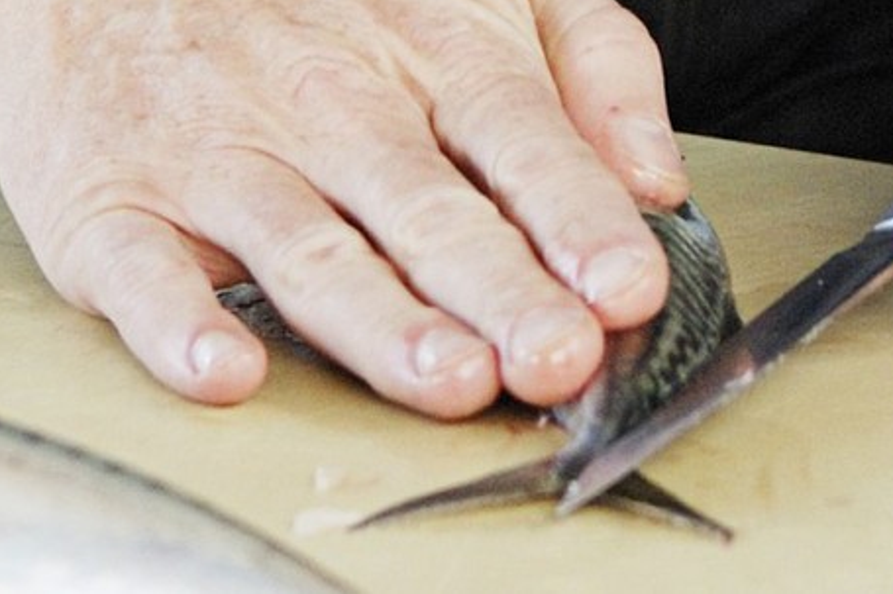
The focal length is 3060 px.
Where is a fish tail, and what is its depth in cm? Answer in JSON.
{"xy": [546, 489], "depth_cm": 51.0}
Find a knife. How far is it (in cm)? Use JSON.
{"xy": [862, 275], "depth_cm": 56.5}
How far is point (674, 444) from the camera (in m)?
0.532
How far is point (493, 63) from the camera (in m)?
0.609
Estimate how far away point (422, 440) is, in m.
0.536
